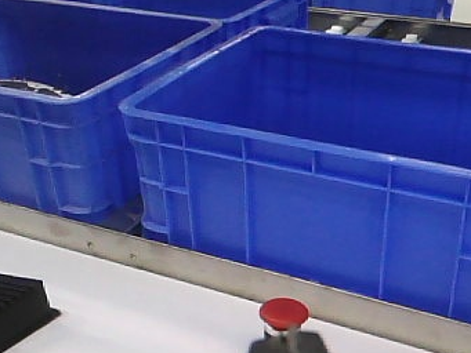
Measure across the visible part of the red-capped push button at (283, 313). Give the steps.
Actual span ≈ 3.5 cm
Edge pixels: (264, 320), (306, 306)
Span in pixels = sqrt((306 - 264)^2 + (320 - 306)^2) = 44 px
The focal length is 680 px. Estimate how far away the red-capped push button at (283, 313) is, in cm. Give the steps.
Depth = focal length * actual span / span in pixels = 680 * 3.5 / 44 = 54.1 cm
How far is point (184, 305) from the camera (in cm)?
67.0
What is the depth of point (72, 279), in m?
0.71
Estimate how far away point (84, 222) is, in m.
0.76
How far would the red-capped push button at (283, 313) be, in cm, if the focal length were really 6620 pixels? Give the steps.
Depth = focal length * actual span / span in pixels = 6620 * 3.5 / 44 = 526.6 cm
